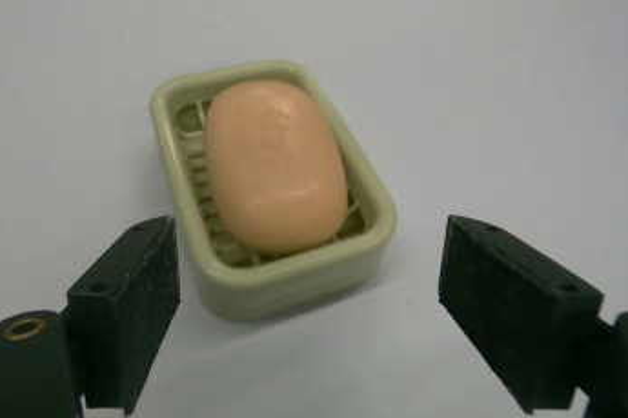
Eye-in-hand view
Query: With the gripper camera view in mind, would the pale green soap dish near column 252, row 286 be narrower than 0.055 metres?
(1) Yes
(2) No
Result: 2
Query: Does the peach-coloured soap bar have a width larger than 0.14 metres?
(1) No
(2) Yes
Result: 1
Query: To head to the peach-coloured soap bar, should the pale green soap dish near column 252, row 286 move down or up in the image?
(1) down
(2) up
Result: 2
